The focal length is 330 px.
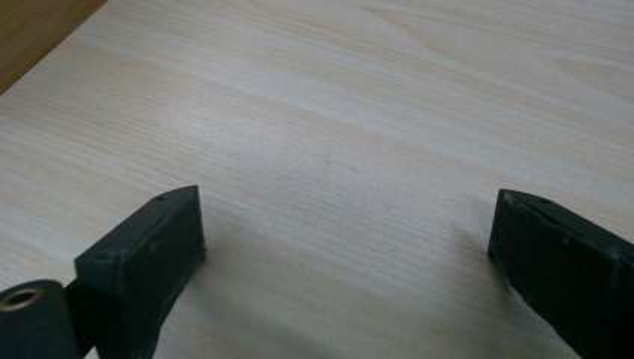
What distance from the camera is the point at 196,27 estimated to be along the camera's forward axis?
15.1cm

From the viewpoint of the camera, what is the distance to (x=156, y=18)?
154 mm

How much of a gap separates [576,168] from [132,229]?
5.60 inches

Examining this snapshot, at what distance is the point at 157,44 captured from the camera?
145 mm

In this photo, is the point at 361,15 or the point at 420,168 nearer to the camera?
the point at 420,168

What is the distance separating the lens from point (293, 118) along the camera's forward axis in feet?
0.415

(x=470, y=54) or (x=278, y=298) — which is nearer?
(x=278, y=298)

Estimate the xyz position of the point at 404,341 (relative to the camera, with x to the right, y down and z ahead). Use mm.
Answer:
(25, 46, 91)

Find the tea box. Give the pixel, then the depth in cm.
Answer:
(29,29), 13.3 cm

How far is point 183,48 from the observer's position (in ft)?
0.473

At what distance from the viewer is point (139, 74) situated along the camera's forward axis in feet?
0.448

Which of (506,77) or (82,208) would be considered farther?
(506,77)

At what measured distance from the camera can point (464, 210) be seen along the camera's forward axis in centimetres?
10.9

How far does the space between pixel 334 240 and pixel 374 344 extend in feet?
0.105

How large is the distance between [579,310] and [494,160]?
6.7 cm

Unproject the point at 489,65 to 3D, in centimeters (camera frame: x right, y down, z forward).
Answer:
(7.6, -5.0, 14.1)

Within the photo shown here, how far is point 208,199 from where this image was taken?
0.110 m

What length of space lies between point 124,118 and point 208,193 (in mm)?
49
